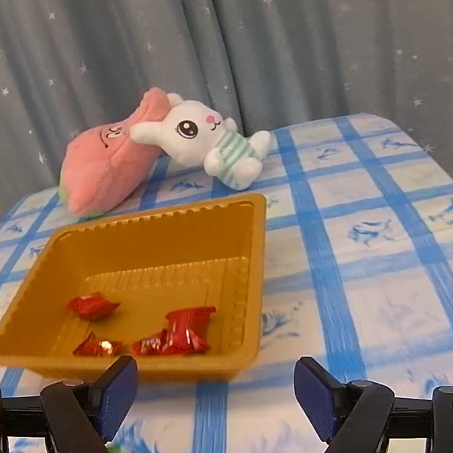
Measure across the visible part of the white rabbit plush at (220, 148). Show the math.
True size: about 16.1 cm
Opposite edges: (156, 121), (263, 167)
Size in pixels = sqrt((263 - 156)^2 + (167 - 121)^2) = 116 px
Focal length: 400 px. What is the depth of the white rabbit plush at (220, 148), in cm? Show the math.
Distance from the camera = focal length * true size / size in pixels = 400 * 16.1 / 116 = 55.5 cm
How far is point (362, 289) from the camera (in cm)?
36.9
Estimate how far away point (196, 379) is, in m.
0.335
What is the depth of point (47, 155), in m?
0.815
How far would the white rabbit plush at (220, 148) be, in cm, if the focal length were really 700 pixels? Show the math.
Distance from the camera = focal length * true size / size in pixels = 700 * 16.1 / 116 = 97.2 cm
